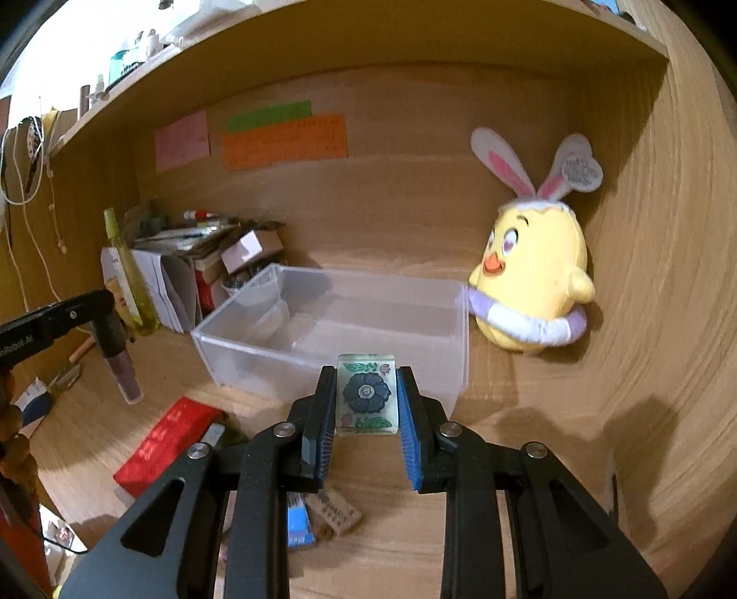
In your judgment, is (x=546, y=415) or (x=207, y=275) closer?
(x=546, y=415)

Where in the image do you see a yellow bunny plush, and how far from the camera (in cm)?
(530, 286), 24.6 cm

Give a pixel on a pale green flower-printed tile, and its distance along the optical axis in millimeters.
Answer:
(367, 393), 112 millimeters

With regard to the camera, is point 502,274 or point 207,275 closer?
point 502,274

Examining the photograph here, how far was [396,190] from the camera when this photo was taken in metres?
0.37

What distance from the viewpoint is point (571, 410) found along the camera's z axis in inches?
8.92

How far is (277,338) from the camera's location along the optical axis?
363 millimetres

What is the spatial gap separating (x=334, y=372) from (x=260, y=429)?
18.1 cm

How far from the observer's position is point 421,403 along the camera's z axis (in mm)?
91

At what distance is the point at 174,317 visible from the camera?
1.185ft

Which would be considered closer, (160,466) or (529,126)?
(160,466)

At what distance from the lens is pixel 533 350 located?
305 millimetres

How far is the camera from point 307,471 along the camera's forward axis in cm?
6.7

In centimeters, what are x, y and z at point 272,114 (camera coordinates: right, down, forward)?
(-13.3, -28.3, 33.6)

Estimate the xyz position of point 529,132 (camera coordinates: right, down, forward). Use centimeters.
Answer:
(22.3, -23.1, 28.1)

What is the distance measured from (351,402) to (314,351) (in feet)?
0.77

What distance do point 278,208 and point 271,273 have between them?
11.8 centimetres

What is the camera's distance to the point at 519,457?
0.07 m

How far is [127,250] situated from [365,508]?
1.500 feet
